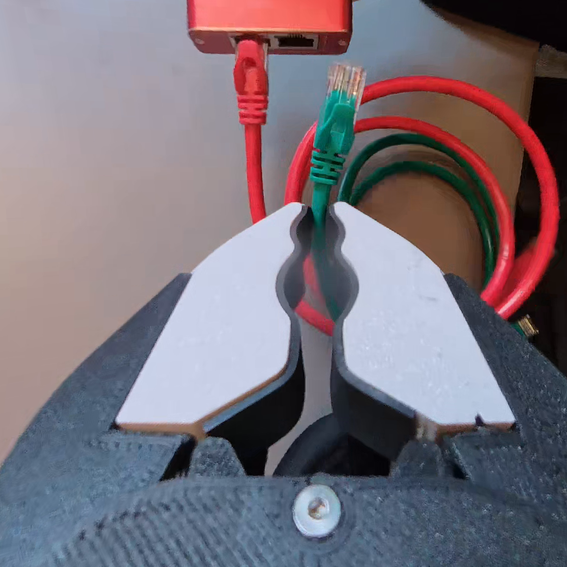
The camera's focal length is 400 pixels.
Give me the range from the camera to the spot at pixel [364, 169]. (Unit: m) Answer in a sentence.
From where the picture was taken, the spot at pixel [364, 169] is about 0.222 meters away.
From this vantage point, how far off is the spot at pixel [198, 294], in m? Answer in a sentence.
In this image, the depth of the spot at pixel [198, 294] is roughly 0.091 meters.
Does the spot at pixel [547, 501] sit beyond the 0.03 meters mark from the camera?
Yes
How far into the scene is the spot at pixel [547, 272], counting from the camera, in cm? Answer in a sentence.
Measured from the camera, the spot at pixel [547, 272] is 22.5 centimeters away.
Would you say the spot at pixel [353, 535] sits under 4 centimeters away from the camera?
No
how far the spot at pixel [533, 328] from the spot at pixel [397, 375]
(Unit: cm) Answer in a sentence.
distance from the spot at pixel [533, 328] to the spot at pixel [397, 375] is roughly 20.2 centimeters
